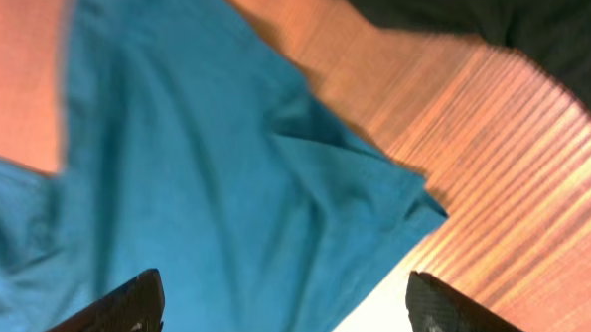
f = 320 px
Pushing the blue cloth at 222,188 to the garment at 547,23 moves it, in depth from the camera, closer
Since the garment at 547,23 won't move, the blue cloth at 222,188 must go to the right in the image to meet it.
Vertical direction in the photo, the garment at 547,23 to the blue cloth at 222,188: down.
